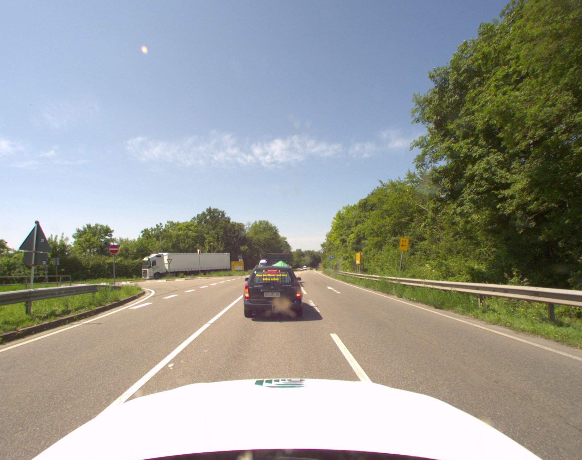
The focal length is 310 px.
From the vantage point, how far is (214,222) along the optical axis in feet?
235

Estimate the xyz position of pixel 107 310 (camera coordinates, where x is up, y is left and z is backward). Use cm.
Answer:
(-270, 626, -987)

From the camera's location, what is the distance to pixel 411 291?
40.5 ft

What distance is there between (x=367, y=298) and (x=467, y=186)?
5633 millimetres

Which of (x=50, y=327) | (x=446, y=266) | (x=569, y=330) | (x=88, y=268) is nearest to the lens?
(x=569, y=330)

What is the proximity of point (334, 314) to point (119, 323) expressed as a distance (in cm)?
585

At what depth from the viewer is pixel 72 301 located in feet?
32.4

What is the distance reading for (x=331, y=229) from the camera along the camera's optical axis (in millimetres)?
67074

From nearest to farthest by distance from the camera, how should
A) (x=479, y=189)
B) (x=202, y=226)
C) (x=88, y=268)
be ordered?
(x=479, y=189), (x=88, y=268), (x=202, y=226)

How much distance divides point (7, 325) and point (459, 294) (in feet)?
38.9

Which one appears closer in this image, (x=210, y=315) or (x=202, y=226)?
(x=210, y=315)

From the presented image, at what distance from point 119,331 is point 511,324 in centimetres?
880

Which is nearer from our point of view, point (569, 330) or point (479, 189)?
point (569, 330)

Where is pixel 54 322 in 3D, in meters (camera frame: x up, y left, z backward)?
(-2.30, 6.02, -7.28)

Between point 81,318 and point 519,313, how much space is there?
12.0 m

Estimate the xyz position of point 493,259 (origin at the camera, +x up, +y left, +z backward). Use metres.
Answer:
(-1.33, -8.71, -13.66)

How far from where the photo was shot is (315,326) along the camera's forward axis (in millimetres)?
7058

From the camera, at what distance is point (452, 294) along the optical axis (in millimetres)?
9464

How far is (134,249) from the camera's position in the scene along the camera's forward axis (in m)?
51.3

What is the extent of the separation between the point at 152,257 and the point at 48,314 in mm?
39521

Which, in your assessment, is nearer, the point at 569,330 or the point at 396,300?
the point at 569,330

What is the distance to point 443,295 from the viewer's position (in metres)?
10.1

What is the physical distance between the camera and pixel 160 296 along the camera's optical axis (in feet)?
46.0
